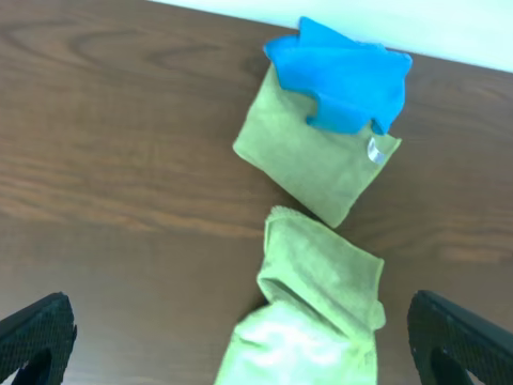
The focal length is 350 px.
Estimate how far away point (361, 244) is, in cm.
44.8
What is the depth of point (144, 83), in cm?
47.0
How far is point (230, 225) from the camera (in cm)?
42.5
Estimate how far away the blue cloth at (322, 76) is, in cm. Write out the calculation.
True size ≈ 20.8 cm
Opposite edges: (267, 56), (402, 106)
Size in the image = √((402 − 267)² + (106 − 56)²) = 144 px
Depth = focal length × true size ÷ size in the image = 350 × 20.8 ÷ 144 = 50.6 cm
